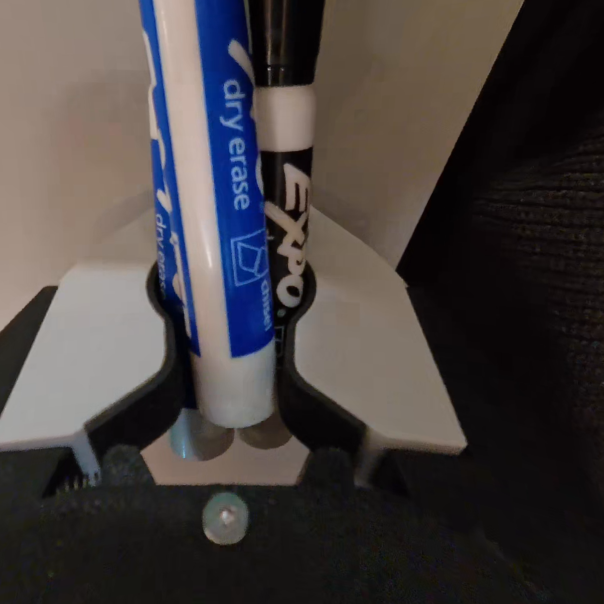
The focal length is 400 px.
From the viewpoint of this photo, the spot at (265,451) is 0.198 metres away.
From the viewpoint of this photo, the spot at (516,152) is 0.177 metres away.
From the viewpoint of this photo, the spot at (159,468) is 0.187 metres away.
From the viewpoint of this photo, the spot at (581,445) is 0.189 metres away.
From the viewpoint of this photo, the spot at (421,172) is 0.164 metres away.
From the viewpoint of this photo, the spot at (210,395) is 0.082 metres away.
